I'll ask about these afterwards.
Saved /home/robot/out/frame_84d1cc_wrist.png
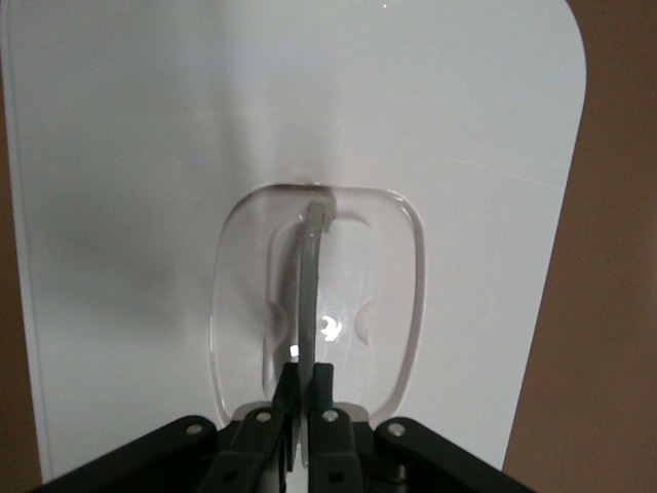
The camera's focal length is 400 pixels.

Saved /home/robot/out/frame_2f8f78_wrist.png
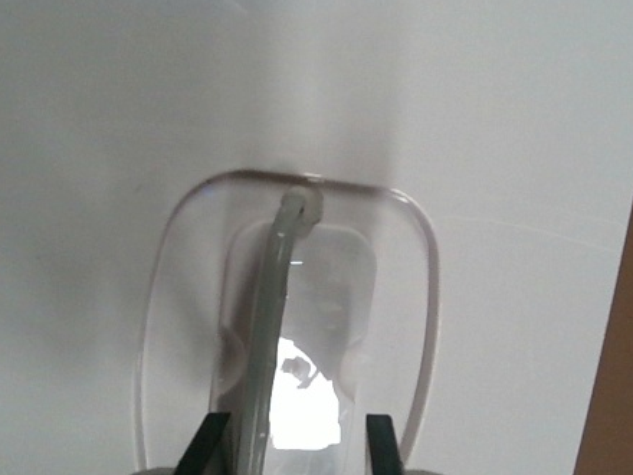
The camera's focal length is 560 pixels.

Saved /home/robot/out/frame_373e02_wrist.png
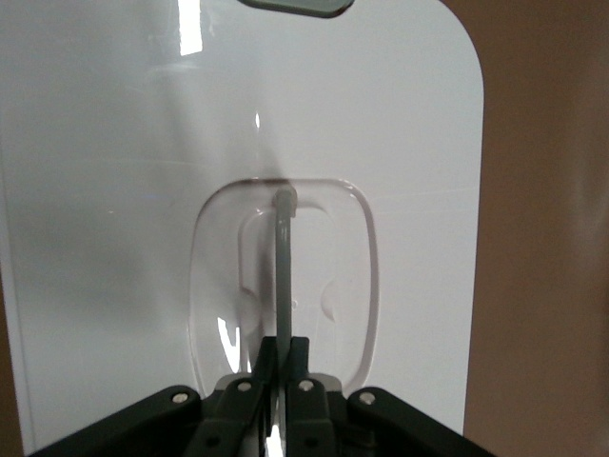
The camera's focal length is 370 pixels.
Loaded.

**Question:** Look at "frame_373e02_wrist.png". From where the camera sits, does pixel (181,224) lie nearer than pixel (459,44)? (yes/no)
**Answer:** Yes.

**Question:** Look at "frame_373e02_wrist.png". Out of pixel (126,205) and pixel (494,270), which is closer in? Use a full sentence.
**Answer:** In the comparison between pixel (126,205) and pixel (494,270), the closer to the camera is pixel (126,205).

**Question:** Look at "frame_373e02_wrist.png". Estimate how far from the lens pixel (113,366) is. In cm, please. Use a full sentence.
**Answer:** The distance from the camera to pixel (113,366) is 19 centimetres.

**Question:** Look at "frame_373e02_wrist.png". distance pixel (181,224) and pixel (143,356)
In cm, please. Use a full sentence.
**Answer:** Between pixel (181,224) and pixel (143,356), the distance is 7 centimetres.

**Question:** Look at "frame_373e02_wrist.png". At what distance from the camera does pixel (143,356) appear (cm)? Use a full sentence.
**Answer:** Pixel (143,356) sits 19 centimetres from the camera.

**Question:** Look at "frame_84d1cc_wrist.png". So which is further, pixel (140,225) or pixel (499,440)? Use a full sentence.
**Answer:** Of pixel (140,225) and pixel (499,440), the camera is farther from pixel (499,440).

